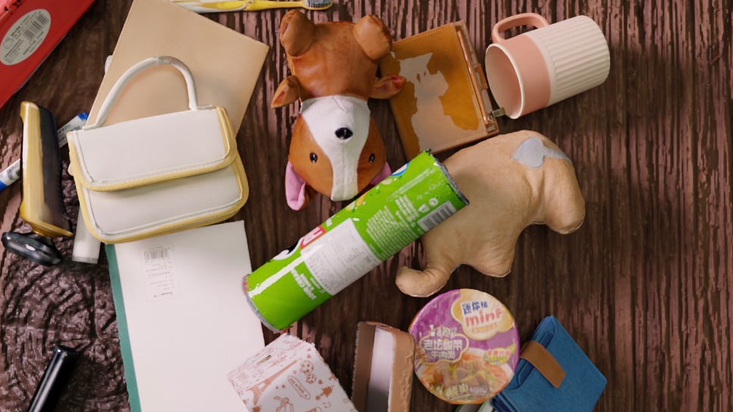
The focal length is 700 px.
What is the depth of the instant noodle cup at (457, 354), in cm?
72.2
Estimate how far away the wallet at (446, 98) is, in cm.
75.6
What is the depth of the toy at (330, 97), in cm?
71.6
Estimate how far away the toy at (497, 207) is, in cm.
73.5
